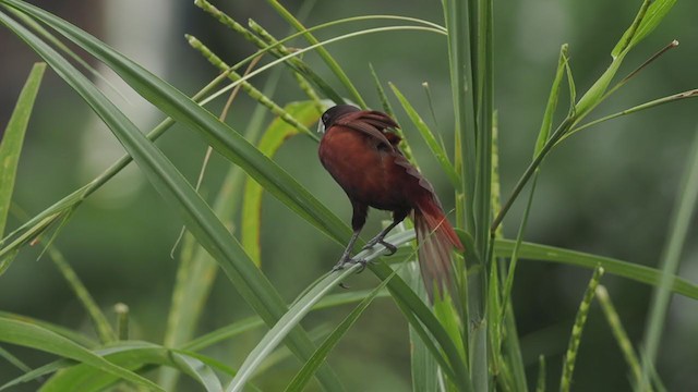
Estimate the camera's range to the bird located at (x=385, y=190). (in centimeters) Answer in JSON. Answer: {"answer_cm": 82.0}
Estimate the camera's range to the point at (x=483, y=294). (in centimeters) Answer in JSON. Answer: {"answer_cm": 82.6}
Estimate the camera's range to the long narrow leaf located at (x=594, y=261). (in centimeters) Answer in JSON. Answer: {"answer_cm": 88.5}
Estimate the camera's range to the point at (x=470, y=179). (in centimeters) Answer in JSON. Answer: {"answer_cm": 80.9}
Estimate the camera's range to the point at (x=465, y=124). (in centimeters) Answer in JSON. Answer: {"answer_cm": 80.7}
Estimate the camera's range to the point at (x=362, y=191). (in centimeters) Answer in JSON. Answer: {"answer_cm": 82.5}
